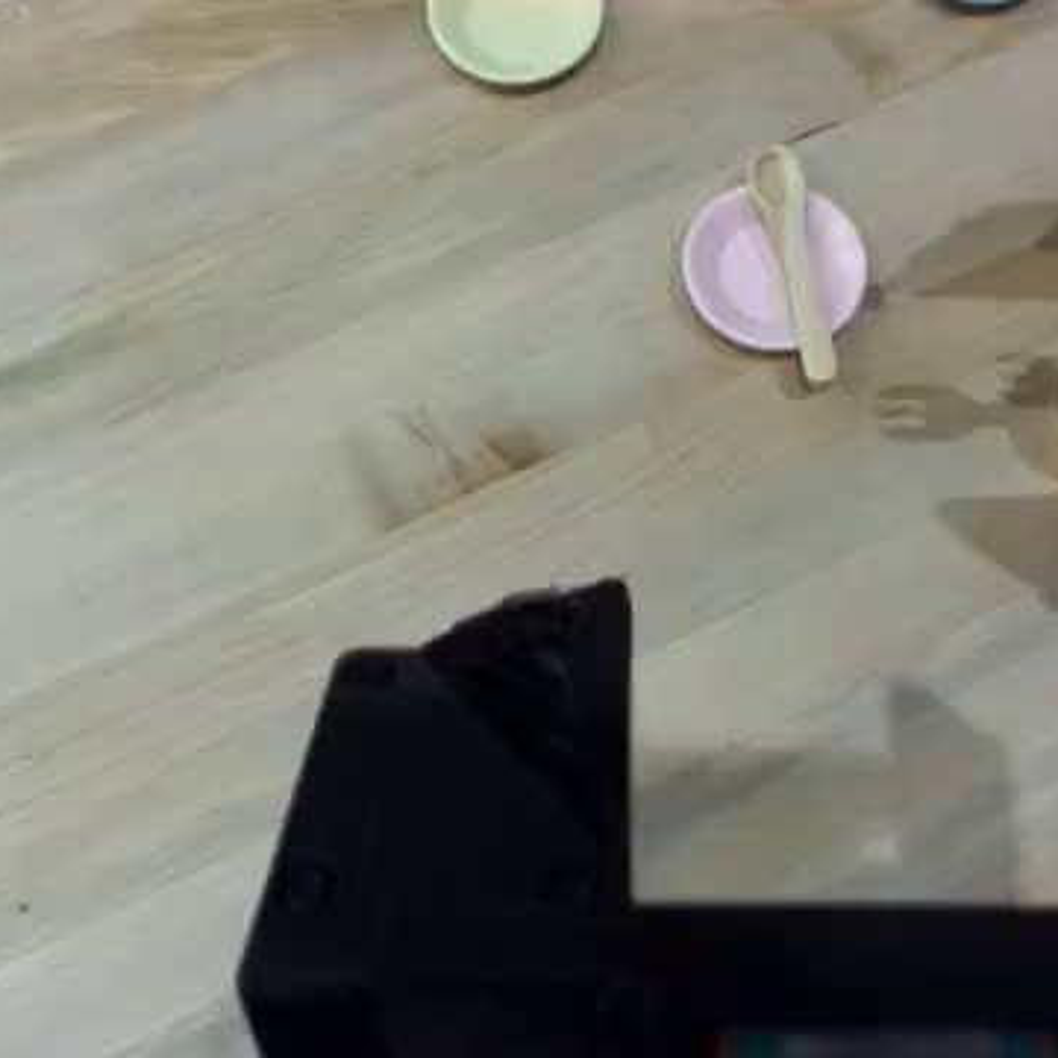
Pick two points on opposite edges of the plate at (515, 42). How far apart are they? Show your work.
True size ≈ 7.2 cm
Edges: (436, 44), (595, 44)
Apparent size = 595 - 436 = 159 px
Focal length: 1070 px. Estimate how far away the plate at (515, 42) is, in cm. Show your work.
Distance = focal length * true size / apparent size = 1070 * 7.2 / 159 = 48.5 cm
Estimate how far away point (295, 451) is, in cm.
44.6
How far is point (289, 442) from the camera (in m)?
0.45
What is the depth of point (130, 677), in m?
0.42
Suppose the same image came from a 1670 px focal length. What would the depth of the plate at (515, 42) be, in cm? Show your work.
Distance = focal length * true size / apparent size = 1670 * 7.2 / 159 = 75.6 cm
